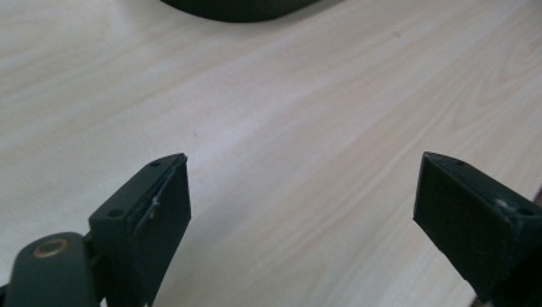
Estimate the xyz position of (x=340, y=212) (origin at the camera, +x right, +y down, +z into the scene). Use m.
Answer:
(0.037, 0.032, 0.165)

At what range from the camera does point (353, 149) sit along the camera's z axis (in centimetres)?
18.2

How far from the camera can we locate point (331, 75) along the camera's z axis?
0.651 ft

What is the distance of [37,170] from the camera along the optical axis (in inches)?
5.17

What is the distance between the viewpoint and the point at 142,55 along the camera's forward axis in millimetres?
164

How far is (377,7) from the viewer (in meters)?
0.237

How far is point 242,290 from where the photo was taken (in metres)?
0.137

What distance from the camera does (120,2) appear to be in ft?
0.564

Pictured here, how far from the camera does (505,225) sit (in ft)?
0.210

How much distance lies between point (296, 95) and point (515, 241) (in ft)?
0.452

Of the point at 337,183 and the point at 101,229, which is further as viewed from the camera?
the point at 337,183

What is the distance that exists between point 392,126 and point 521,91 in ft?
0.479

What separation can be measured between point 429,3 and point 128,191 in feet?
0.944

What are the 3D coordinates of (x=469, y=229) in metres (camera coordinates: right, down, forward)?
(0.049, 0.019, 0.075)

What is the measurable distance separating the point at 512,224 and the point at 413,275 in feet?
0.384

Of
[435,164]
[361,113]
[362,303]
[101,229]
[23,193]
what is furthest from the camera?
[361,113]

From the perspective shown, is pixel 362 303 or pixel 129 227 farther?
pixel 362 303

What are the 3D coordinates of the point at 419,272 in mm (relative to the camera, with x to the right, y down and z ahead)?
(81, 65, 166)

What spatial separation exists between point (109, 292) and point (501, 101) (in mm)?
288

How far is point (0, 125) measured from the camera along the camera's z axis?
0.437ft

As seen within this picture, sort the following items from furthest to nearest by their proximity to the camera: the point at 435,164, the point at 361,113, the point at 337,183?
the point at 361,113, the point at 337,183, the point at 435,164

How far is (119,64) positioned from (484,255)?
0.170 metres

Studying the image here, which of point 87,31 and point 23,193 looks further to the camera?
point 87,31
